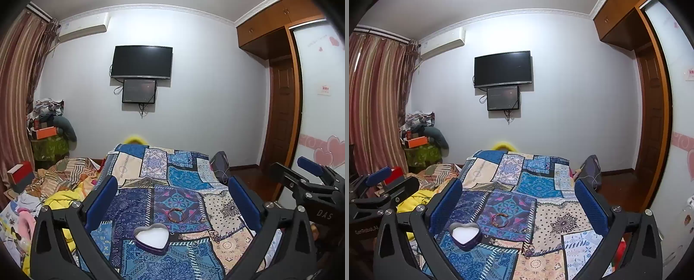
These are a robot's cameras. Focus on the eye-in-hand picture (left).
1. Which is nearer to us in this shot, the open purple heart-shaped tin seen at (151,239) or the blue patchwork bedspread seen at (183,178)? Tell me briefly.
The open purple heart-shaped tin sits closer.
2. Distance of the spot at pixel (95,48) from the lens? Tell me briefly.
124.7 centimeters, roughly.
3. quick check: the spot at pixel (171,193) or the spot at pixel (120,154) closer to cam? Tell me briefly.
The spot at pixel (171,193) is closer to the camera.
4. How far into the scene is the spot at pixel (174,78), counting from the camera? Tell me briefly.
I'd estimate 154.1 centimeters.
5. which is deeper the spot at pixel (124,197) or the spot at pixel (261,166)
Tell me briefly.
I think the spot at pixel (261,166).
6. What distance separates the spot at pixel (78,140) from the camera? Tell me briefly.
Estimated at 149.4 centimeters.
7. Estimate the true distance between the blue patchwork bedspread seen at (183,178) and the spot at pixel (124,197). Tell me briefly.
44.1 centimeters or so.
